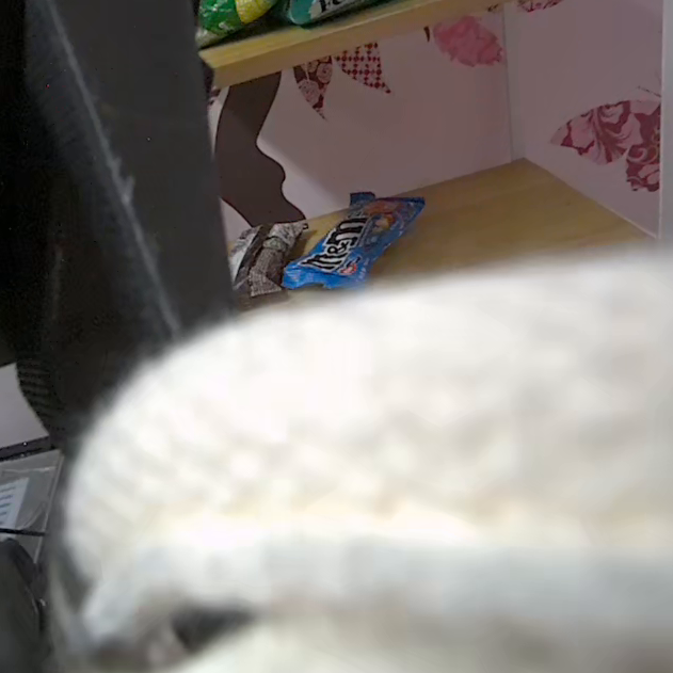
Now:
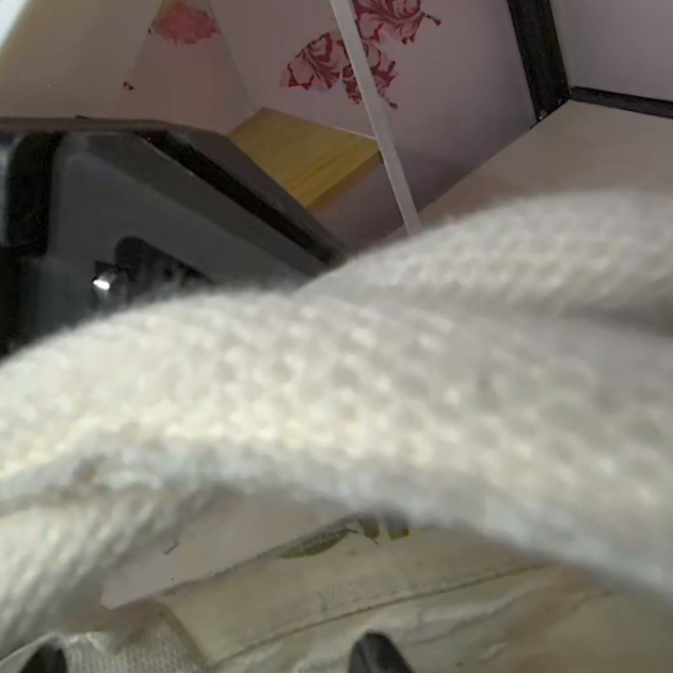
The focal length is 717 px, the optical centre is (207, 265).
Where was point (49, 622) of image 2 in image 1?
moved
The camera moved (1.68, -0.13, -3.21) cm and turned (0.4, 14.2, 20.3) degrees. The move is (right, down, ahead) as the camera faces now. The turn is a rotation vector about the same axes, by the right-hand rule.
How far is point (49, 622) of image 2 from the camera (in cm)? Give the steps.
In image 1: it moved, so can't triangulate
Estimated depth ≈ 7.6 cm
